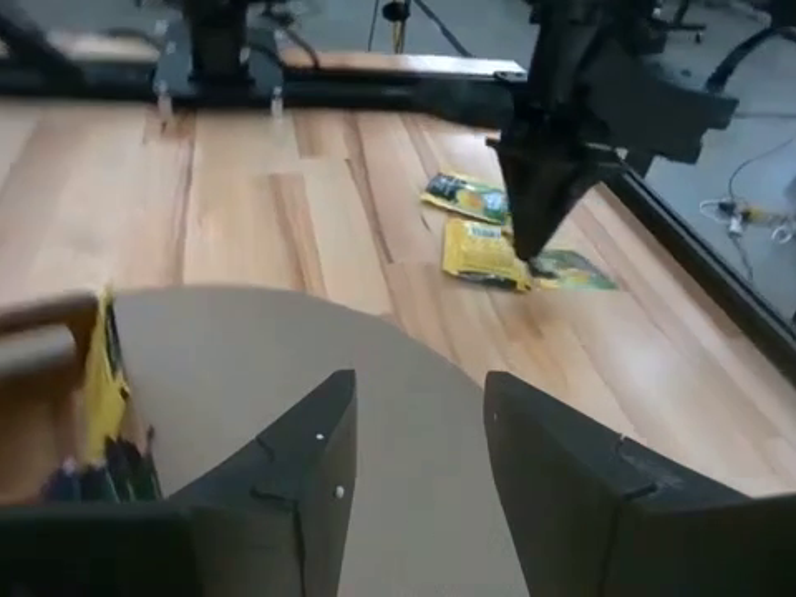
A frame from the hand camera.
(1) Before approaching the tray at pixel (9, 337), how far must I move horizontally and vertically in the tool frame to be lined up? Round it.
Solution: left 17 centimetres, down 4 centimetres
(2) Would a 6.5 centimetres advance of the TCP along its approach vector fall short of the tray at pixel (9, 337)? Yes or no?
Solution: yes
